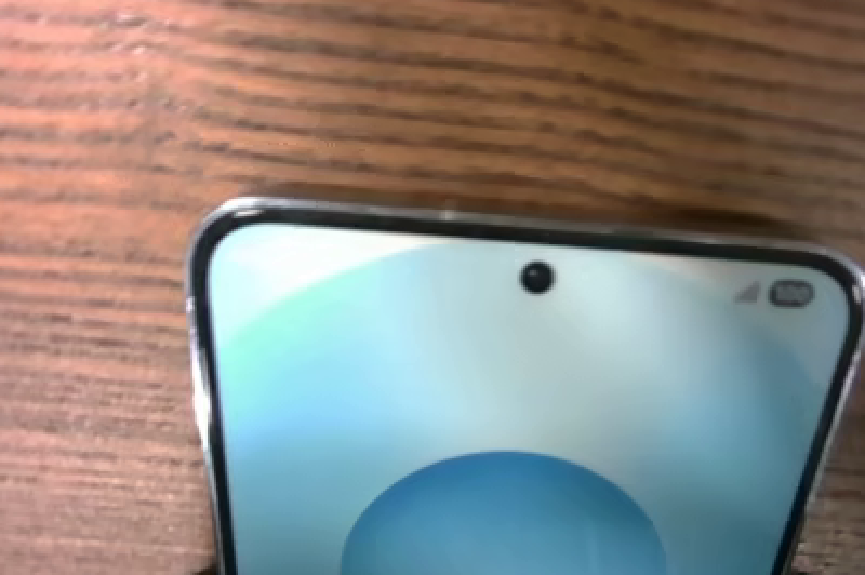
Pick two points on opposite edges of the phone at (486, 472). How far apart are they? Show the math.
Actual size: about 7.2 cm
Edge pixels: (210, 472), (818, 472)
Size in pixels = 818 - 210 = 608 px
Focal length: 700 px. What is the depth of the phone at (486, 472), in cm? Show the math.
Depth = focal length * actual size / size in pixels = 700 * 7.2 / 608 = 8.3 cm
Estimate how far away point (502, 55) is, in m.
0.071
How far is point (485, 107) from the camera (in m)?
0.073
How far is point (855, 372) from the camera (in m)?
0.087
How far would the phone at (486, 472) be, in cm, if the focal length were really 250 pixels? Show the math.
Depth = focal length * actual size / size in pixels = 250 * 7.2 / 608 = 3.0 cm
